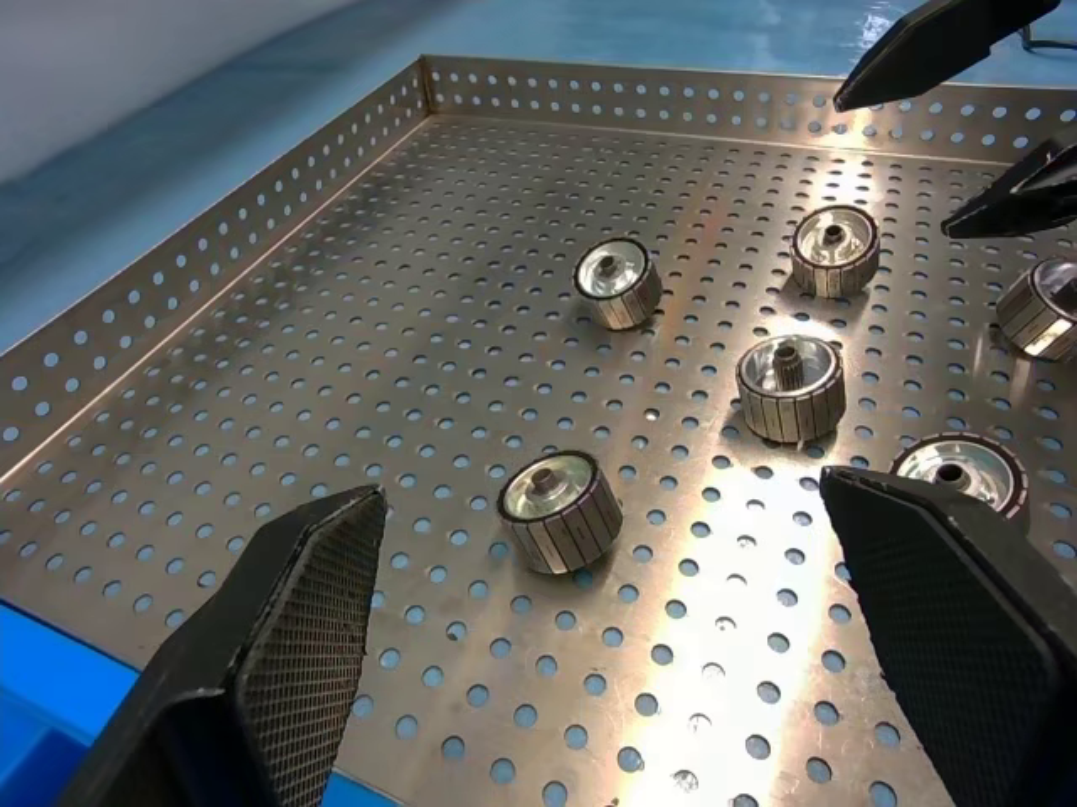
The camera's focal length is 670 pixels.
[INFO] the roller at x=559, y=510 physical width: 3.6 centimetres.
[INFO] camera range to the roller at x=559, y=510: 20.9 centimetres.
